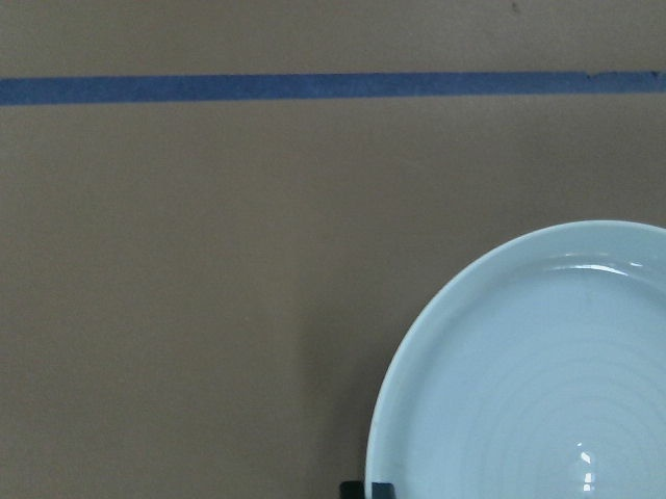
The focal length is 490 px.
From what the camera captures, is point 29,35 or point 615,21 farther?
point 615,21

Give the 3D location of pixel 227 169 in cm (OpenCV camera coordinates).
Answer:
(-3.9, -3.3, 18.4)

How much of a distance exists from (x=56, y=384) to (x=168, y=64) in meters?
0.122

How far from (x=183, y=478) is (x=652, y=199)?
0.707 ft

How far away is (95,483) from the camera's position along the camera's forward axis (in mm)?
165

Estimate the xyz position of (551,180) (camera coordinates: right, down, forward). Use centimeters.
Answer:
(9.0, -3.2, 20.1)

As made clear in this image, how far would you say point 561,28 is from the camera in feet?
0.689

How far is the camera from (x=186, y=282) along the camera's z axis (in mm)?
177

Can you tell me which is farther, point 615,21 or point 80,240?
point 615,21

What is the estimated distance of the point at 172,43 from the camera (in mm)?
186

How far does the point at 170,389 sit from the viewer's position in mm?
172

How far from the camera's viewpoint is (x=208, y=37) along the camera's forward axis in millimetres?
189

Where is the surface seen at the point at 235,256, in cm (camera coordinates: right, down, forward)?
(-3.5, -0.1, 18.0)

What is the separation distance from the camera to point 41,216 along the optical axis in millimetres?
172

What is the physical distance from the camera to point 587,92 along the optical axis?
0.208 meters

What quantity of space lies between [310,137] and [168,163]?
5.4 cm

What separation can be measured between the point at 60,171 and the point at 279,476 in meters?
0.134

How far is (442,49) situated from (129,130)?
0.421 feet

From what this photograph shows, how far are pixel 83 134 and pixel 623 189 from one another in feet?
0.703

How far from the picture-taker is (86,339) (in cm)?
17.0
